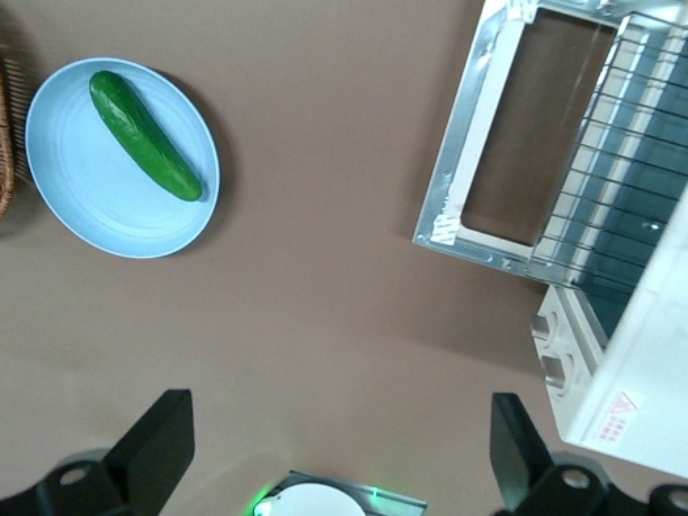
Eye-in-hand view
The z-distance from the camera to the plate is 58.5 cm.
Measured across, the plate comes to 22.5 cm.
